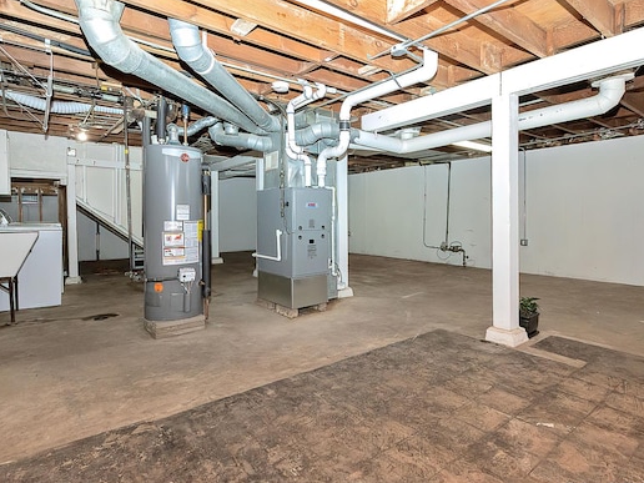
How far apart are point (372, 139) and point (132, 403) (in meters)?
3.61

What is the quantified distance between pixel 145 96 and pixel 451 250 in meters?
6.31

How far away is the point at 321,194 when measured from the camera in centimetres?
434

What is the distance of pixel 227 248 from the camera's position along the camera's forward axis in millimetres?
11396

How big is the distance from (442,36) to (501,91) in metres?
0.75

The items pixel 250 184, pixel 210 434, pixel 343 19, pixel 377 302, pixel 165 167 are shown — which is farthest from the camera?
pixel 250 184

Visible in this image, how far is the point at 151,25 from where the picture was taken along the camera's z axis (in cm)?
264

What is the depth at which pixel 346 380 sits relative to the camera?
2523 millimetres

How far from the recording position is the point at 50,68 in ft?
10.7

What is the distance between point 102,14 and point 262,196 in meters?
2.59

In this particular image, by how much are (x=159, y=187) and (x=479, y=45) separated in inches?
120

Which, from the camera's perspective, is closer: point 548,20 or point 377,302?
point 548,20

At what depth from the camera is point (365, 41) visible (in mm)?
2915

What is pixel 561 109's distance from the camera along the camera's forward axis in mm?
3751

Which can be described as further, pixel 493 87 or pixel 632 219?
pixel 632 219

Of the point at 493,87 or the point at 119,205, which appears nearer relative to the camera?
the point at 493,87

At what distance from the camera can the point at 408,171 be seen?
30.1ft

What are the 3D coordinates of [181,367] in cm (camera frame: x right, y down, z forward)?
(-101, 92, 285)

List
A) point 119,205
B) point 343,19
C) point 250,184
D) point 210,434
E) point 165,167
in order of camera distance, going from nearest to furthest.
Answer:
point 210,434
point 343,19
point 165,167
point 119,205
point 250,184

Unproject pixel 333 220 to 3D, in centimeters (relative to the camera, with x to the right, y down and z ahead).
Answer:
(17, -28, 501)

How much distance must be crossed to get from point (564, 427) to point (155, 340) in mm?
3184

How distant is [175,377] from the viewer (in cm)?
268

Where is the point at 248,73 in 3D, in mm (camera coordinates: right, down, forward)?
(-627, -1467, 3385)
